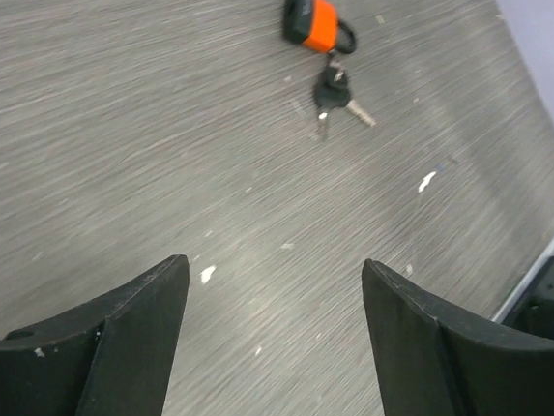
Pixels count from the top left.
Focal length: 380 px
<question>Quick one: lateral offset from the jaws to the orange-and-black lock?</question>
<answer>Roughly 2.8 cm right for the orange-and-black lock.</answer>
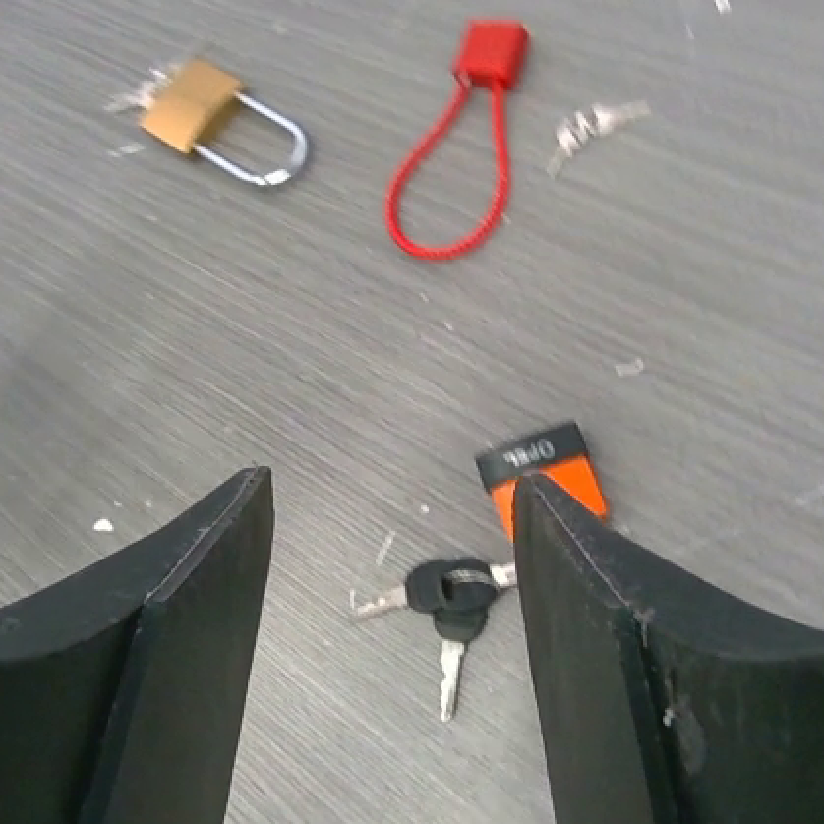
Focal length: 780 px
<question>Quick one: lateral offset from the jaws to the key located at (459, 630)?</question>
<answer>Roughly 2.6 cm right for the key located at (459, 630).</answer>
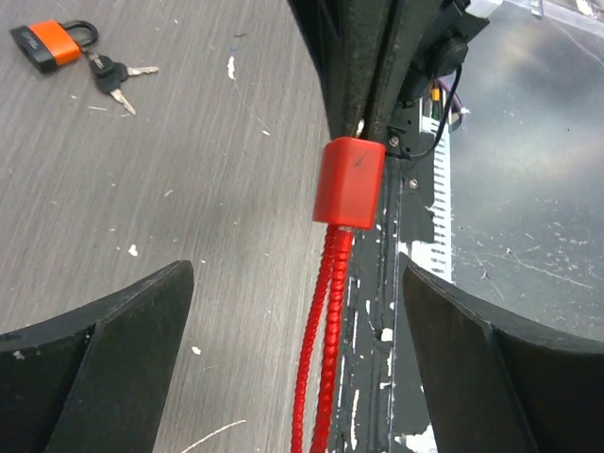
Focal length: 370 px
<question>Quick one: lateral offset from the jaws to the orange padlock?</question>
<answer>Roughly 24.5 cm left for the orange padlock.</answer>
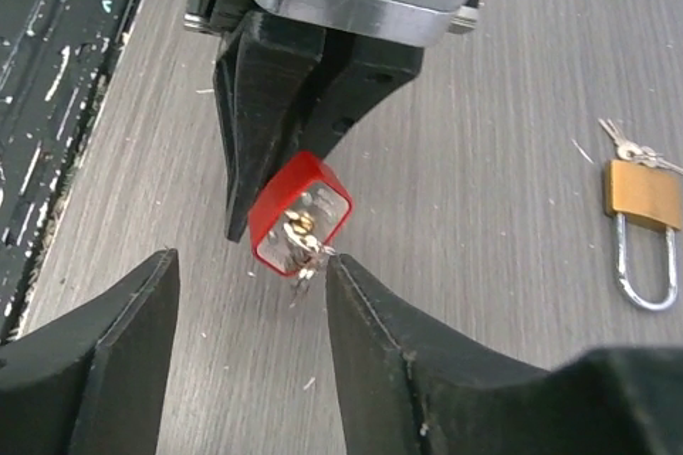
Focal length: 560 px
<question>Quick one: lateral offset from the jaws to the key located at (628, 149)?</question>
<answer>Roughly 30.4 cm right for the key located at (628, 149).</answer>
